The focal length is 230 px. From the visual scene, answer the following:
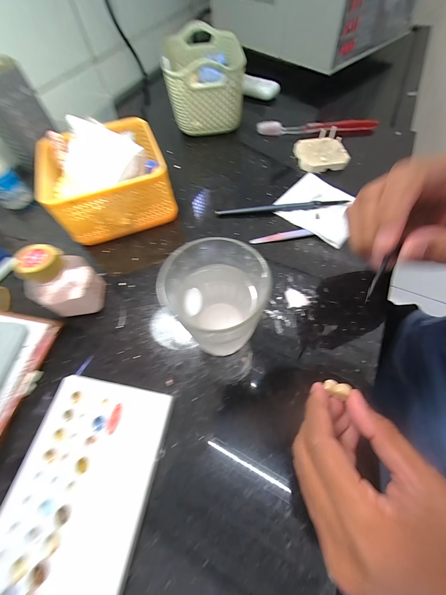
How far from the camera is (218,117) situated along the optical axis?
356 millimetres

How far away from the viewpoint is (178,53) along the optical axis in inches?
16.24

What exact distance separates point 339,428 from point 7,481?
9.85 inches

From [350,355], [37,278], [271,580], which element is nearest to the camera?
[271,580]

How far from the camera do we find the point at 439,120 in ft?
2.51

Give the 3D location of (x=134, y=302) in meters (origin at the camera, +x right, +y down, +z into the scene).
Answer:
(-0.093, 0.005, 0.239)

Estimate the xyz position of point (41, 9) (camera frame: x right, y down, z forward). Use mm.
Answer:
(-313, -498, 393)

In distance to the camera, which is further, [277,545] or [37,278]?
[37,278]

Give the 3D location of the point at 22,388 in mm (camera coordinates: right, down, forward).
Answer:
(-173, 78, 196)

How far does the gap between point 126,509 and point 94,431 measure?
5.7 centimetres

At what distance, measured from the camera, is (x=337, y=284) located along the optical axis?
23.8 centimetres

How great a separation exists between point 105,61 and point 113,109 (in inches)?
6.62

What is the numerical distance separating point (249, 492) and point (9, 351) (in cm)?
23.1

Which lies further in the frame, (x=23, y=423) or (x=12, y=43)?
(x=12, y=43)

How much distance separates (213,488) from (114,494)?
0.229ft

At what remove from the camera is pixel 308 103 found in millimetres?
503

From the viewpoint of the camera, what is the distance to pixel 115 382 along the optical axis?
0.654 ft

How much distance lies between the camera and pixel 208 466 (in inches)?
6.70

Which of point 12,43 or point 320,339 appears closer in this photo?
point 320,339

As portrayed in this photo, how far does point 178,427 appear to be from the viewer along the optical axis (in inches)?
7.12

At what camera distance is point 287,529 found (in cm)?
15.1

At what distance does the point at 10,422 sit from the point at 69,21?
63.3 cm

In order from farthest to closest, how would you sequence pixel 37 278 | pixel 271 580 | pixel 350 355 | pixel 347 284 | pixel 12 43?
pixel 12 43 > pixel 347 284 > pixel 350 355 > pixel 37 278 > pixel 271 580
